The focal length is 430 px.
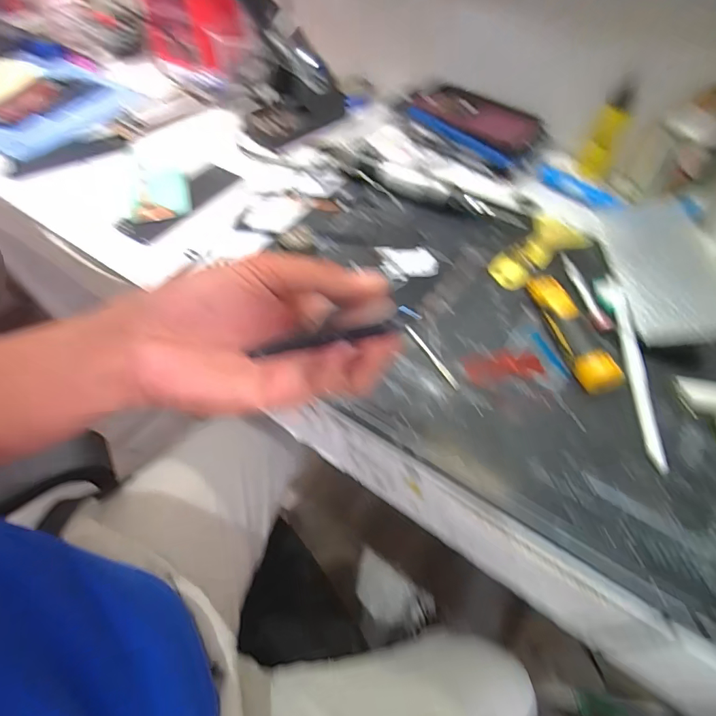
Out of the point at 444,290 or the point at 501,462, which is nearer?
the point at 501,462

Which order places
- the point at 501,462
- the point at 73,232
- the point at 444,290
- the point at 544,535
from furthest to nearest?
the point at 73,232 > the point at 444,290 > the point at 501,462 > the point at 544,535

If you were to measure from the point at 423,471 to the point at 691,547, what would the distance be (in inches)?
7.38

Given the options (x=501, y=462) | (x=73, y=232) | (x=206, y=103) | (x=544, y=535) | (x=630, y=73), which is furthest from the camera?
(x=206, y=103)

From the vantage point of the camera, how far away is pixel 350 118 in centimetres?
62.7

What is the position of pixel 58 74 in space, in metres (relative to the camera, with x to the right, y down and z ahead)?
(-0.508, -0.481, 0.731)

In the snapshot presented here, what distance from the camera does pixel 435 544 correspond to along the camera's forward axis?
1042 millimetres

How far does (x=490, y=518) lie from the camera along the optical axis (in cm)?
31.3

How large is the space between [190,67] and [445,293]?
0.642 metres

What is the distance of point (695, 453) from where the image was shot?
335mm

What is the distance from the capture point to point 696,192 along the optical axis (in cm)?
47.9

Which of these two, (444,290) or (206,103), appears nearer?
(444,290)

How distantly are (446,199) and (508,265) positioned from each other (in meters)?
0.110

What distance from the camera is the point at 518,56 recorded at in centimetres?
56.3

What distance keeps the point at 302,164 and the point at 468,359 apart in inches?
14.06

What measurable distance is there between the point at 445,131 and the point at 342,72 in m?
0.308

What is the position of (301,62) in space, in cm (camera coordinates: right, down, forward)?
(-7.3, -37.8, 55.2)

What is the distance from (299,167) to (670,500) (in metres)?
0.533

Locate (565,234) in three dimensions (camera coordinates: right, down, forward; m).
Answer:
(0.233, -0.139, 0.483)

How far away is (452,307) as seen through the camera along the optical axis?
0.427 m

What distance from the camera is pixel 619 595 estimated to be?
0.282 meters

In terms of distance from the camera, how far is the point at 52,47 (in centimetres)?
74.6

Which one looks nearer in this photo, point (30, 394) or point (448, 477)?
point (30, 394)
